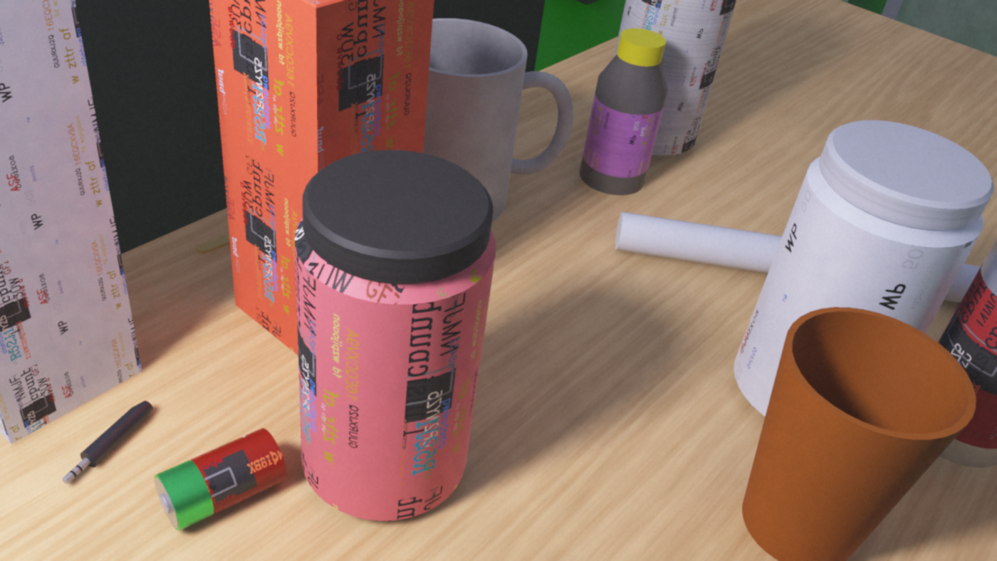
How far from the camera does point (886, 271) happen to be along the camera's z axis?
40.4cm

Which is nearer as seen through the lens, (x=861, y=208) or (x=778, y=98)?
(x=861, y=208)

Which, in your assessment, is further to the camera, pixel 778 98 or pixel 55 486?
pixel 778 98

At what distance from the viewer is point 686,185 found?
2.182 ft

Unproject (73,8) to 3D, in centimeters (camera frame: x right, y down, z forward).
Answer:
(-15.9, -10.2, 34.1)

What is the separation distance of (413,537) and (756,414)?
0.657 feet

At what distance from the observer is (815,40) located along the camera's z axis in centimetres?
91.2

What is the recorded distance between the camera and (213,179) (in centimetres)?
97.4

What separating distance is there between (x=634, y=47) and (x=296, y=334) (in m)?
0.286

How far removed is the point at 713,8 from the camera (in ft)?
2.020

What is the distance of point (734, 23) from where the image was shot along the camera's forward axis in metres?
0.923

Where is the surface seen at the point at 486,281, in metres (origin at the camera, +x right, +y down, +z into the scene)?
(-0.004, 0.000, 0.347)

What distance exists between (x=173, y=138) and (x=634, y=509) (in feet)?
2.180

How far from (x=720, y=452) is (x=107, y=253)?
1.020ft

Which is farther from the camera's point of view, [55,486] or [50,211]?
[55,486]

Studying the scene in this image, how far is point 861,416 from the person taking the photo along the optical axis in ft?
1.380

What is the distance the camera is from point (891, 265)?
40.1cm
